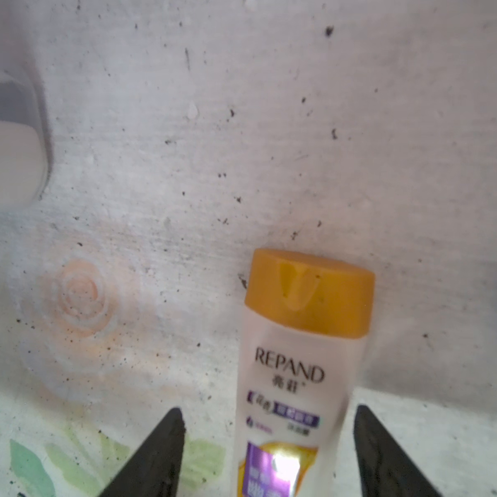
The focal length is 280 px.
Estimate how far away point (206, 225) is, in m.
0.12
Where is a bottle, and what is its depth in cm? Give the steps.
Pixel: (309, 299)
Edge pixels: (238, 370), (353, 386)
Span in the image = √((353 - 238)² + (386 - 370)²) = 116 px
True span ≈ 4.0 cm
Depth = focal length × true span / span in the image = 280 × 4.0 / 116 = 9.7 cm
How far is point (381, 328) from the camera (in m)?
0.11
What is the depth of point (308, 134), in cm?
10.1
